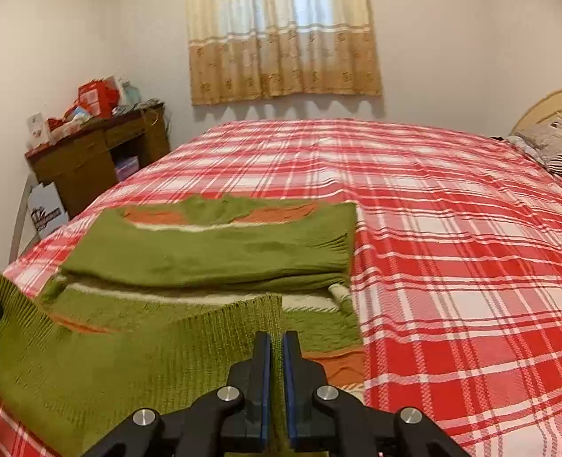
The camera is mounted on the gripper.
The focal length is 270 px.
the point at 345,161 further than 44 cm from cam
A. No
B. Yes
B.
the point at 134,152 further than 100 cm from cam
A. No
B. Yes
B.
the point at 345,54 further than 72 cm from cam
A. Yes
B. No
A.
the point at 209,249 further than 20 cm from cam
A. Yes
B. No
A.
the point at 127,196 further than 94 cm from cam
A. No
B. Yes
A.
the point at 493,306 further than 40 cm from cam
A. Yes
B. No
B.
